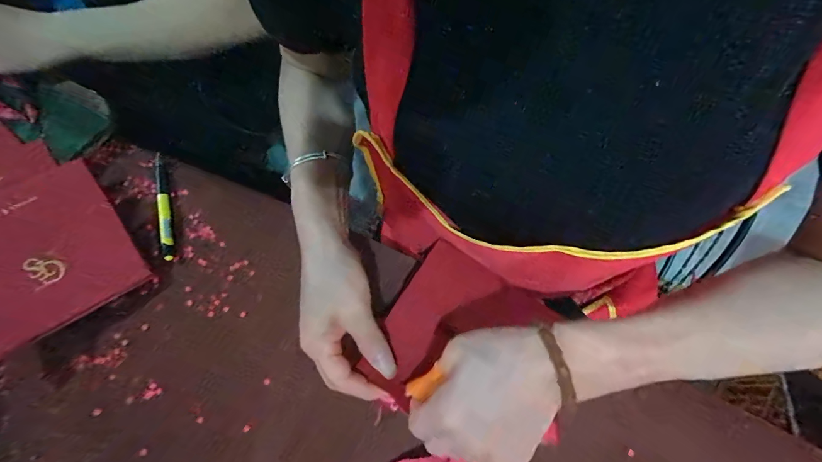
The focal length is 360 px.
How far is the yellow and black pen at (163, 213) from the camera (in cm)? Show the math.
Edge pixels: (160, 154), (168, 261)
True size parallel to the image plane ≈ 11.0 cm
Size in pixels = √((168 − 160)² + (261 − 154)²) = 107 px
Depth = focal length × true size ÷ size in pixels = 360 × 11.0 ÷ 107 = 37.0 cm
